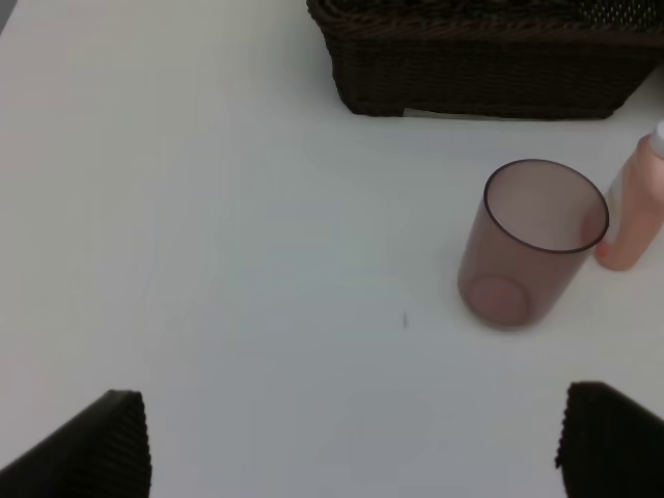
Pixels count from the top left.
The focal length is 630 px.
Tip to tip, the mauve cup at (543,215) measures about 0.113 meters.
